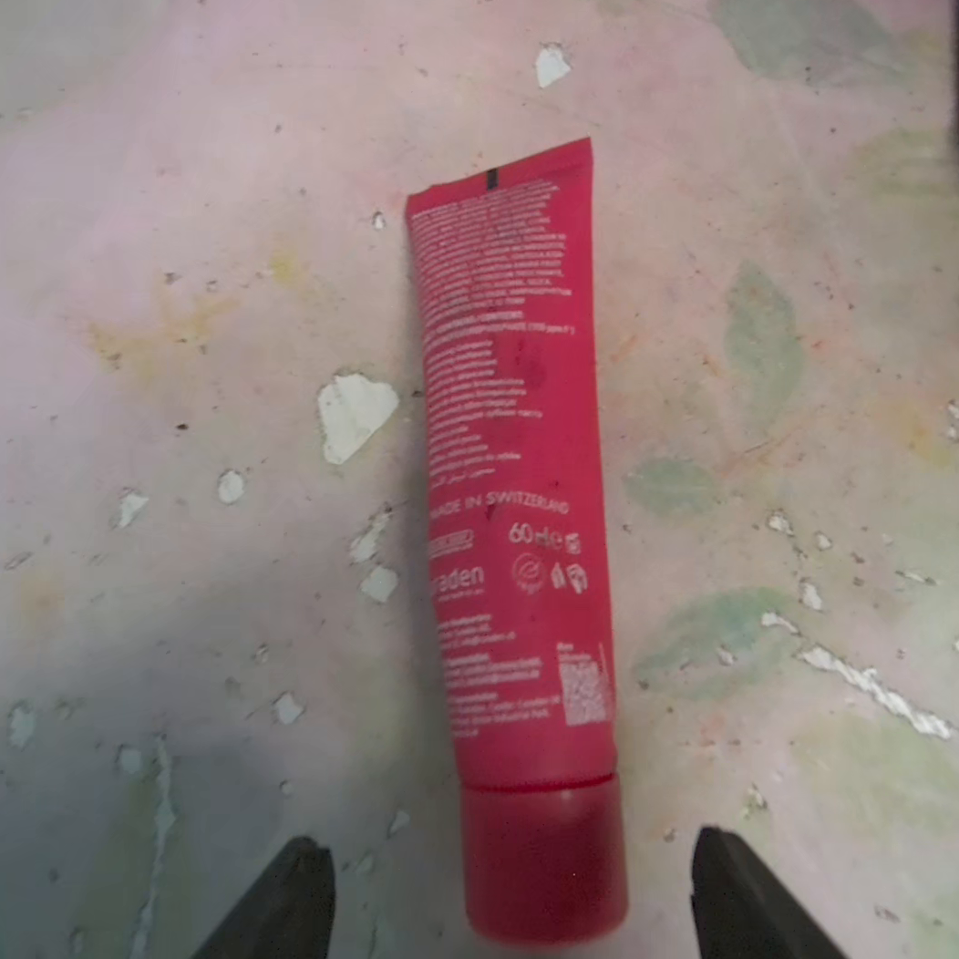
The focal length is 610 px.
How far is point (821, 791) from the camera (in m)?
0.12
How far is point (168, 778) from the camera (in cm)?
12.3
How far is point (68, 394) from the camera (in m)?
0.14
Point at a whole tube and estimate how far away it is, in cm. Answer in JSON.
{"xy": [520, 495], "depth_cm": 10.8}
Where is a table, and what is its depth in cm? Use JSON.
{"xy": [36, 386], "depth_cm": 14.1}
